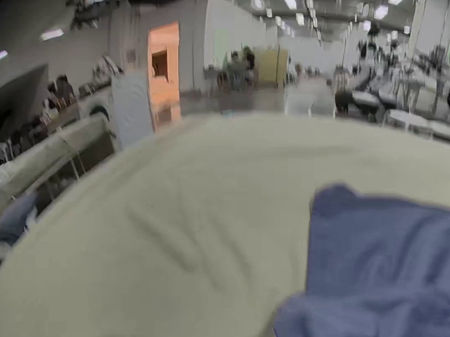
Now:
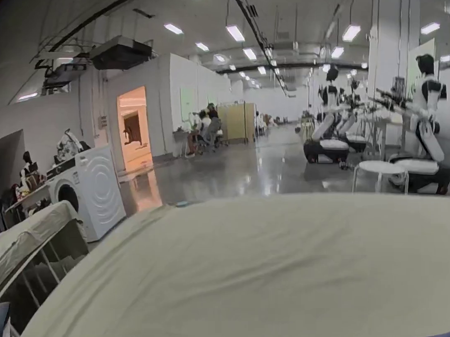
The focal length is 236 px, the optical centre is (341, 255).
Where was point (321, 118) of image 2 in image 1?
[357, 71]
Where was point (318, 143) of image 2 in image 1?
[350, 93]
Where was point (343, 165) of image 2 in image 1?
[371, 118]
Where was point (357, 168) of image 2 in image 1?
[386, 117]
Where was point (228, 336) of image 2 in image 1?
[283, 176]
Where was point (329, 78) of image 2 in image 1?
[370, 34]
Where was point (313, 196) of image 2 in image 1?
[343, 123]
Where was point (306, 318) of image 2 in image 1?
[344, 176]
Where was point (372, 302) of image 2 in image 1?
[394, 179]
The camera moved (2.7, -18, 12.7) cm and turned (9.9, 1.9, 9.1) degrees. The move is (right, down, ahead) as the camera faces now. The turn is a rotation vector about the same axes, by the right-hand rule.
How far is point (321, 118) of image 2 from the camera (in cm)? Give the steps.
In image 1: (357, 71)
Lens distortion: too large to triangulate
Depth ≈ 341.2 cm
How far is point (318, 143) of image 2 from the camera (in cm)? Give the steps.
In image 1: (350, 93)
Lens distortion: too large to triangulate
Depth ≈ 341.1 cm
